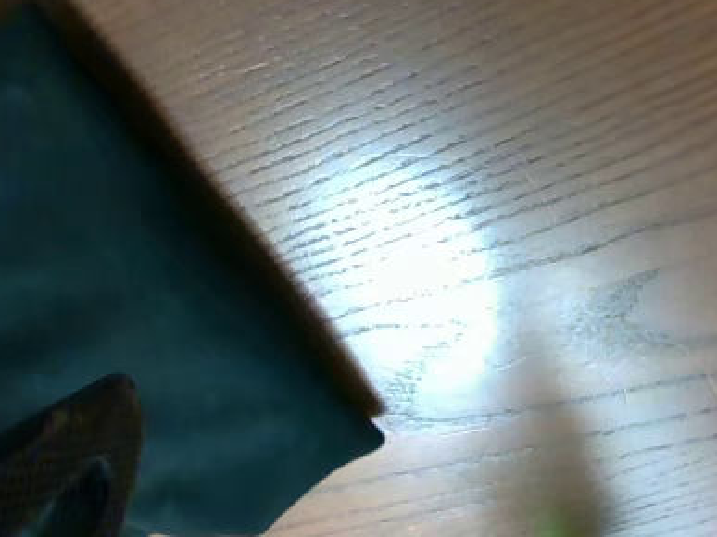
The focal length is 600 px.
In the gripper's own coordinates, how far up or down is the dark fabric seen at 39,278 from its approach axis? 44 mm down.
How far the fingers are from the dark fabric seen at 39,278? About 186 mm.
